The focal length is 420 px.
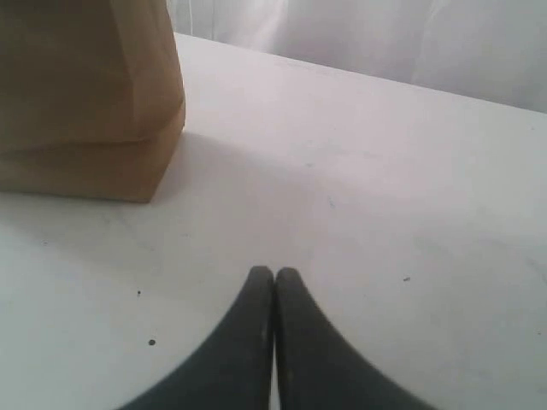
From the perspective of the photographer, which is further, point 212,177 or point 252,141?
point 252,141

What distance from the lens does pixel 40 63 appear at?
30.9cm

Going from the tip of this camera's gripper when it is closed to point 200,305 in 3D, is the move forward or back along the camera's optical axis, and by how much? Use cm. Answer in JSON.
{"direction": "forward", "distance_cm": 18.6}

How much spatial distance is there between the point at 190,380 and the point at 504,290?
347 mm

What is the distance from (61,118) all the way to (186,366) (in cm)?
31.4

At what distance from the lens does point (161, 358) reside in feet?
0.891

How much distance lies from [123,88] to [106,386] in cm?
20.6

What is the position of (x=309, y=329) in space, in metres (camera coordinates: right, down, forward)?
(0.007, 0.028, 0.084)

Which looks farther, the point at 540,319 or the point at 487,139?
the point at 487,139

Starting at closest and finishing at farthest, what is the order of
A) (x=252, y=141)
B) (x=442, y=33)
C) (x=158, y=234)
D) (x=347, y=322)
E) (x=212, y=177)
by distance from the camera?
1. (x=347, y=322)
2. (x=158, y=234)
3. (x=212, y=177)
4. (x=252, y=141)
5. (x=442, y=33)

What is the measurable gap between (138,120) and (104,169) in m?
0.059

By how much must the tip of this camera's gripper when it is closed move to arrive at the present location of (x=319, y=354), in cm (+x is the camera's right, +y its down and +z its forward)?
(0.9, -0.2, -4.5)

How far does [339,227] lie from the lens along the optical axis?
38.8 centimetres

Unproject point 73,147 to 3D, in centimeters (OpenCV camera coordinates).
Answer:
(-16.4, -3.2, 35.1)

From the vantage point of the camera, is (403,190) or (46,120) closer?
(46,120)

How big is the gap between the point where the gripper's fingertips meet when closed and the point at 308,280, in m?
0.220

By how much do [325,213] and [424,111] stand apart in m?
0.294

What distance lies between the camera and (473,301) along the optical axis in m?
0.332

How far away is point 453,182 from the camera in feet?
1.523

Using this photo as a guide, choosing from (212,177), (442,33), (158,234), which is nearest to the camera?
(158,234)

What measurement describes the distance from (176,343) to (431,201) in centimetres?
28.7

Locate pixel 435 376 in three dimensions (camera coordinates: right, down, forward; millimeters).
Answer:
(107, 125, 279)

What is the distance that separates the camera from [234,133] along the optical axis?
51.0cm

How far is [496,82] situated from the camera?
2.292 ft

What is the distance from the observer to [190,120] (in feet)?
1.729

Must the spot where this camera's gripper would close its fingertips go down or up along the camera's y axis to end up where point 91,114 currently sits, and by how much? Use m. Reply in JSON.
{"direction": "up", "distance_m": 0.089}

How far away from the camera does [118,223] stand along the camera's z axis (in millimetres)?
367
